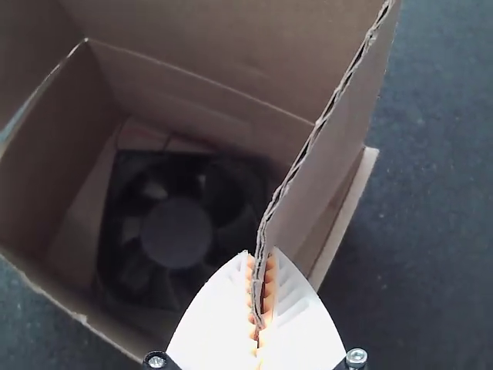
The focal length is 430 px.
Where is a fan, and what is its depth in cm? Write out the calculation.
Pixel: (176, 232)
Endpoints: (167, 310), (193, 154)
Size in pixels = √((193 − 167)² + (310 − 154)²) = 158 px
True size ≈ 10.3 cm
Distance = focal length × true size ÷ size in pixels = 430 × 10.3 ÷ 158 = 28.0 cm
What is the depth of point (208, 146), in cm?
28.8
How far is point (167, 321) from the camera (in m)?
0.246
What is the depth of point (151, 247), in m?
0.261
